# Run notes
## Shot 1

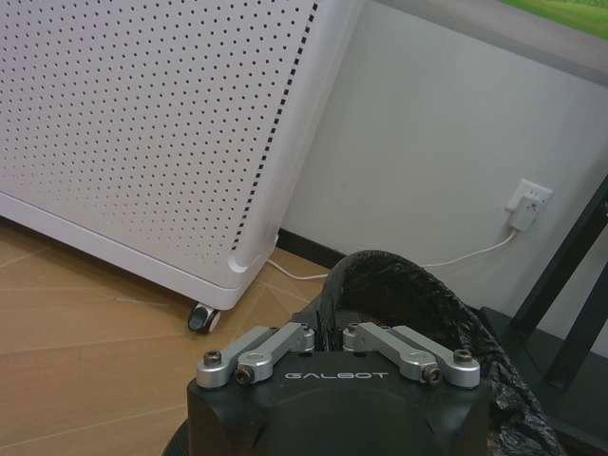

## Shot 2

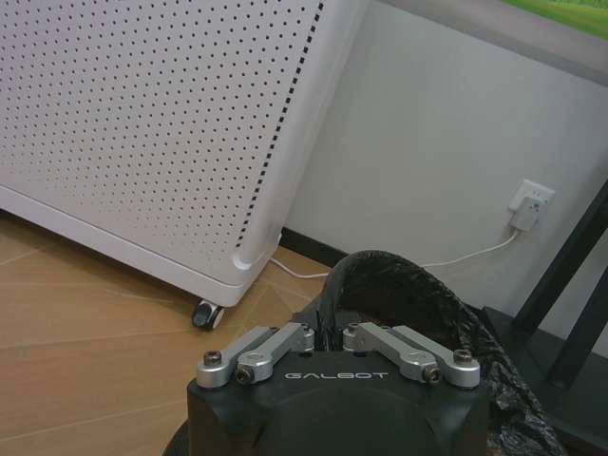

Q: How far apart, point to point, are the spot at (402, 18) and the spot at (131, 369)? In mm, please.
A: Approx. 915 mm
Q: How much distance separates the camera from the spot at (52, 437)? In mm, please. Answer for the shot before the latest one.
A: Approx. 396 mm
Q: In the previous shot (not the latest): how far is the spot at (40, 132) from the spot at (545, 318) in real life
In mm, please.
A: Approx. 1225 mm
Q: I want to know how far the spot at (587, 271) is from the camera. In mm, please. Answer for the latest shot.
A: Approx. 975 mm
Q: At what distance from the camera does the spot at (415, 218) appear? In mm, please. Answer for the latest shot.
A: Approx. 1010 mm
